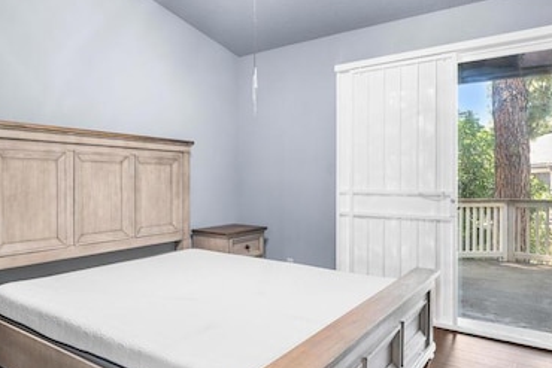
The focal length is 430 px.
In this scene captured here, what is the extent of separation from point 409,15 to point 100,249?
3.05m

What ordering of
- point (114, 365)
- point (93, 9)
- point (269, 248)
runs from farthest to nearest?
point (269, 248)
point (93, 9)
point (114, 365)

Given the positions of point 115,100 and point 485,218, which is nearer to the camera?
point 115,100

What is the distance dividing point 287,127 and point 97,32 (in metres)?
1.98

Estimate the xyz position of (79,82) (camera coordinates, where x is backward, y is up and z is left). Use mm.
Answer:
(-2939, 738, 1432)

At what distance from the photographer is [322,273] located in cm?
262

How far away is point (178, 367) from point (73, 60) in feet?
7.92

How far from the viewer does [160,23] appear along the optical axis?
141 inches

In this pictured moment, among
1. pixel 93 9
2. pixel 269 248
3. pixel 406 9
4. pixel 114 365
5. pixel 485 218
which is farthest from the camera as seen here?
pixel 485 218

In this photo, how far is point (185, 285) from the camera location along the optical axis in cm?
227

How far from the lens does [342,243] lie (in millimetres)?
3952

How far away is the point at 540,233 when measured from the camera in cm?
509

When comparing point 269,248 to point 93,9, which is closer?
point 93,9

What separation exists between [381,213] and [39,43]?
2.96m

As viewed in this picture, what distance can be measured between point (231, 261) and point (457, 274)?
1821mm

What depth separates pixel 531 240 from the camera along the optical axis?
202 inches

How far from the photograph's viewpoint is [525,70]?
398cm

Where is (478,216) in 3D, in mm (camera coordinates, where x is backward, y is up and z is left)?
(-5279, -378, -2293)

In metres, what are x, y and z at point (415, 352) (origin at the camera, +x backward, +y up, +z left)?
(-2.33, -0.87, -0.71)

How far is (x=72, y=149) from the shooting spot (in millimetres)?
2684

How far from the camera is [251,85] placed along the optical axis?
4.51 metres

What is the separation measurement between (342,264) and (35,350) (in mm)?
2690

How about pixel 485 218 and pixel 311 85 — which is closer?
pixel 311 85
